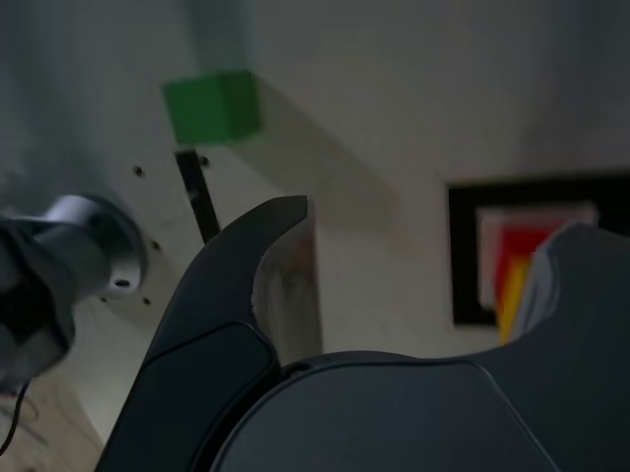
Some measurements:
Report the depth value at the spot at pixel (81, 93). Give it in inches.
The depth is 11.5in.
Check whether the distance from the camera to the spot at pixel (44, 164) exceeds 30in. Reply YES or NO.
NO
How far does the spot at pixel (210, 186) lie from the point of view of this shot (inches)?
The camera is 11.5in from the spot at pixel (210, 186).
Which is nearer to us in this shot, the spot at pixel (41, 190) or the spot at pixel (242, 174)?
Going with the spot at pixel (242, 174).
From the camera, how far is the spot at pixel (154, 80) (inches)?
The camera is 10.5in from the spot at pixel (154, 80).
